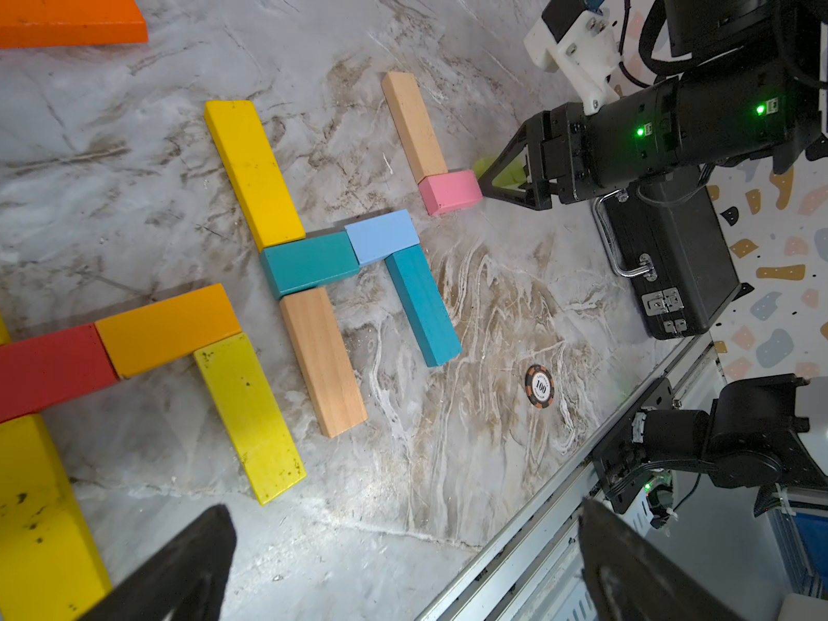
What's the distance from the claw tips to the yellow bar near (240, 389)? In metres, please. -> 0.139 m
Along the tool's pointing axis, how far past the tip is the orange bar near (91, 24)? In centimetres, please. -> 17.9 cm
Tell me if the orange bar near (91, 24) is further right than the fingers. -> No
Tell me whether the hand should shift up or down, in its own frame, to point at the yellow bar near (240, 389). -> Down
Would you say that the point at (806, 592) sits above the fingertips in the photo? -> No
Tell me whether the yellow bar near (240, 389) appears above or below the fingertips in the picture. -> Above
